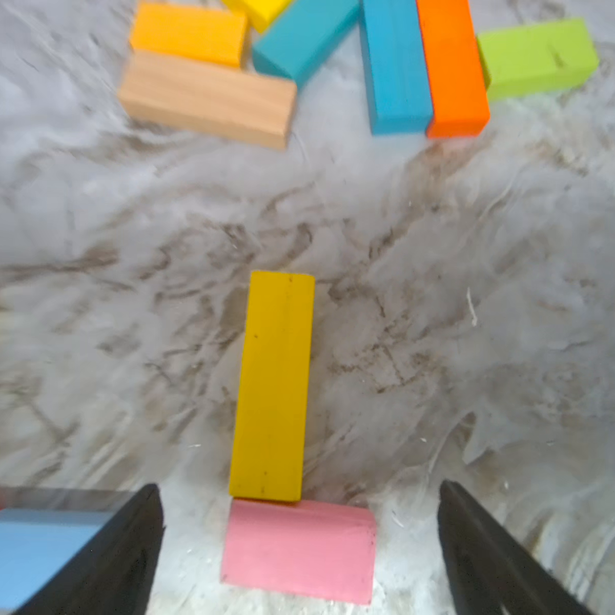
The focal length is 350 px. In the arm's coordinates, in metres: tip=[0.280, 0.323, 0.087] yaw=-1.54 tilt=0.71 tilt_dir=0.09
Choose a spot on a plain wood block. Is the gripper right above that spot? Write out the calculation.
Plain wood block: pixel (191, 95)
Spot straight below the gripper: (311, 461)
Offset right in the picture: about -0.062 m
Offset up in the picture: about 0.166 m
Picture right, in the arm's axes = (cos(yaw), sin(yaw)) = (cos(-1.54), sin(-1.54)) = (0.031, -1.000)
Picture up, in the arm's axes = (-sin(yaw), cos(yaw)) = (1.000, 0.031)
Move = offset right * picture right + offset up * picture up = -0.062 * (0.031, -1.000) + 0.166 * (1.000, 0.031) = (0.164, 0.067) m
New position = tip + move = (0.280, 0.323) + (0.164, 0.067) = (0.444, 0.390) m
Length of the move = sqrt(0.164^2 + 0.067^2) = 0.177 m
Lined up (within 0.02 m)? 0.177 >= 0.02, so no
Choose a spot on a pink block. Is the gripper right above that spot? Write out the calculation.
Pink block: pixel (301, 547)
Spot straight below the gripper: (311, 461)
Offset right in the picture: about -0.004 m
Offset up in the picture: about -0.028 m
Picture right, in the arm's axes = (cos(yaw), sin(yaw)) = (cos(-1.54), sin(-1.54)) = (0.031, -1.000)
Picture up, in the arm's axes = (-sin(yaw), cos(yaw)) = (1.000, 0.031)
Move = offset right * picture right + offset up * picture up = -0.004 * (0.031, -1.000) + (-0.028) * (1.000, 0.031) = (-0.028, 0.003) m
New position = tip + move = (0.280, 0.323) + (-0.028, 0.003) = (0.252, 0.326) m
Length of the move = sqrt((-0.028)^2 + 0.003^2) = 0.028 m
Lined up (within 0.02 m)? 0.028 >= 0.02, so no
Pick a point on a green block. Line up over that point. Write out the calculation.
Green block: pixel (543, 56)
Spot straight below the gripper: (311, 461)
Offset right in the picture: about 0.124 m
Offset up in the picture: about 0.192 m
Picture right, in the arm's axes = (cos(yaw), sin(yaw)) = (cos(-1.54), sin(-1.54)) = (0.031, -1.000)
Picture up, in the arm's axes = (-sin(yaw), cos(yaw)) = (1.000, 0.031)
Move = offset right * picture right + offset up * picture up = 0.124 * (0.031, -1.000) + 0.192 * (1.000, 0.031) = (0.196, -0.118) m
New position = tip + move = (0.280, 0.323) + (0.196, -0.118) = (0.476, 0.205) m
Length of the move = sqrt(0.196^2 + (-0.118)^2) = 0.229 m
Lined up before moving (within 0.02 m)? 0.229 >= 0.02, so no
